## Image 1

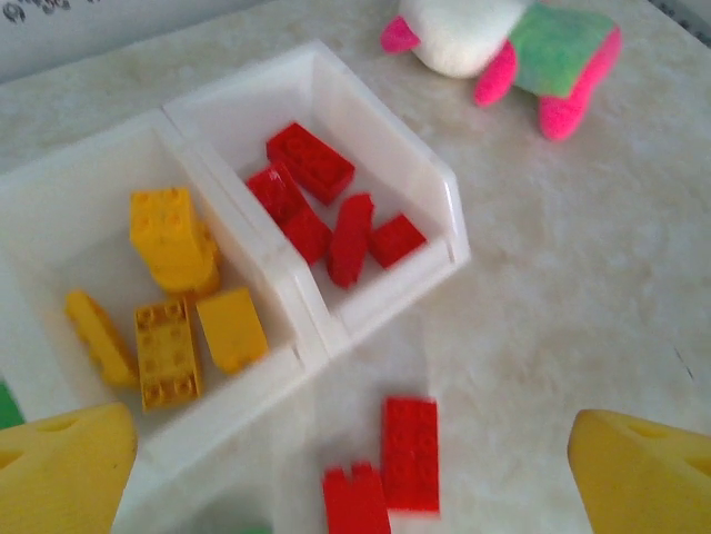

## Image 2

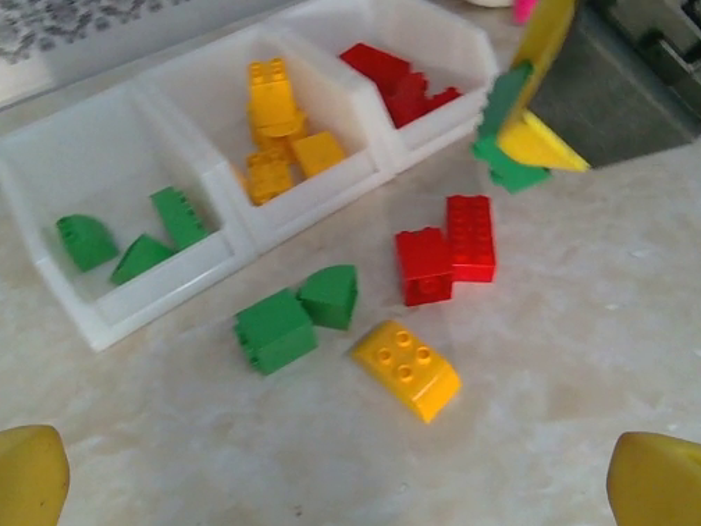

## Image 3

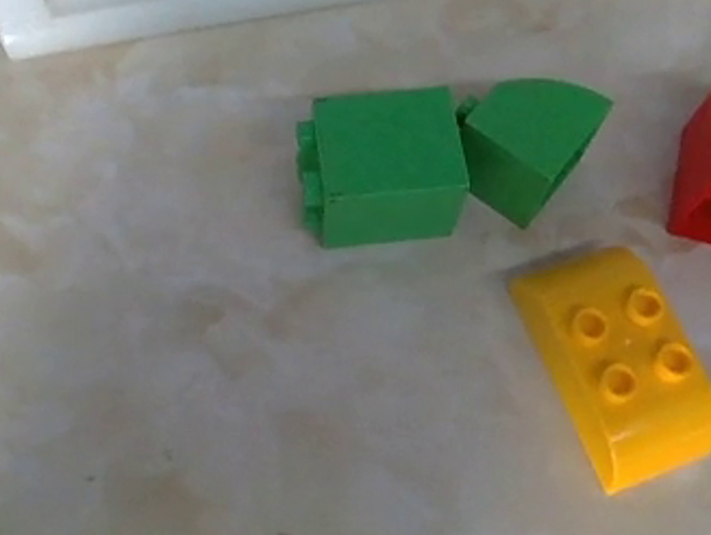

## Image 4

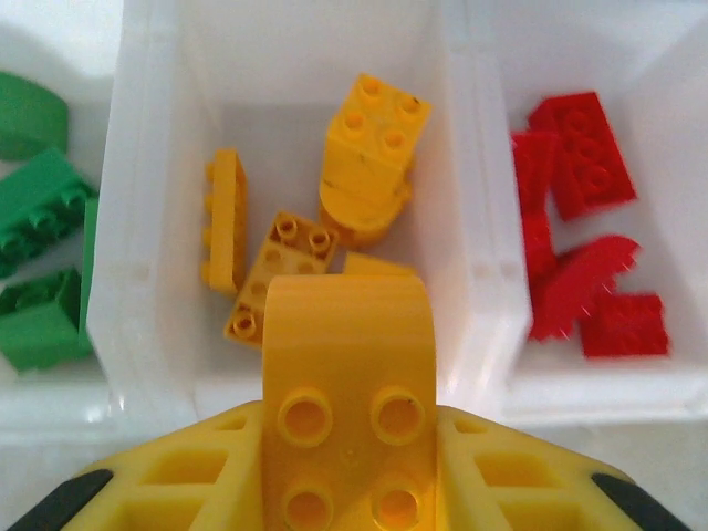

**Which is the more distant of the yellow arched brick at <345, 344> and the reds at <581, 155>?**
Looks like the reds.

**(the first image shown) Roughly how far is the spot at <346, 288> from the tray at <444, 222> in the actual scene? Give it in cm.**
Just about 8.0 centimeters.

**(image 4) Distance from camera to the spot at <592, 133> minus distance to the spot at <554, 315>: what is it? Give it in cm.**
The spot at <592, 133> is farther by 3.1 centimeters.

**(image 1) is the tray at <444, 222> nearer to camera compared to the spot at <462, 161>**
yes

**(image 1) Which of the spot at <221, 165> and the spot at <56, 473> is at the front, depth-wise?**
The spot at <56, 473> is closer.

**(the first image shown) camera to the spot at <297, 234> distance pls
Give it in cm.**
Close to 29.4 centimeters.

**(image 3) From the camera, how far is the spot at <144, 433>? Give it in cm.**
It's 22.7 centimeters away.

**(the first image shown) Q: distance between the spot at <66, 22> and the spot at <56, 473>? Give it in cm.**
It comes to 42.2 centimeters.

